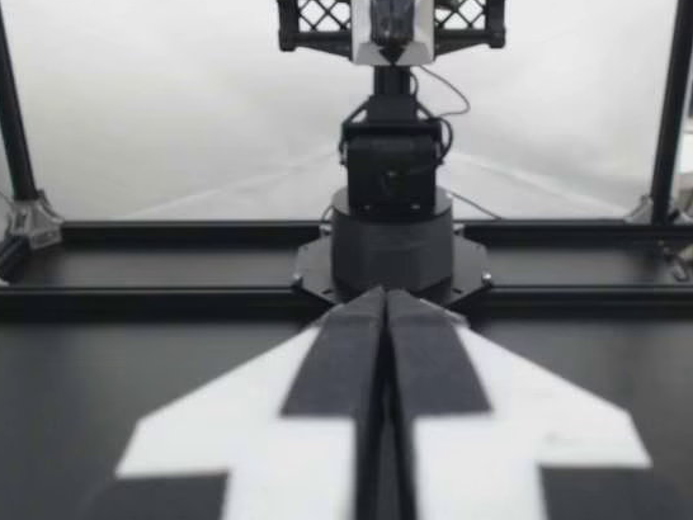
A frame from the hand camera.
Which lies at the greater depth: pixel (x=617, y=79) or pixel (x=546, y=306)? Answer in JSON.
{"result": "pixel (x=617, y=79)"}
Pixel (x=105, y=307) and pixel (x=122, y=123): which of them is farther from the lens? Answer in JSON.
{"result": "pixel (x=122, y=123)"}
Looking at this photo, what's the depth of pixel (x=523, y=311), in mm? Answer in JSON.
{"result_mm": 773}
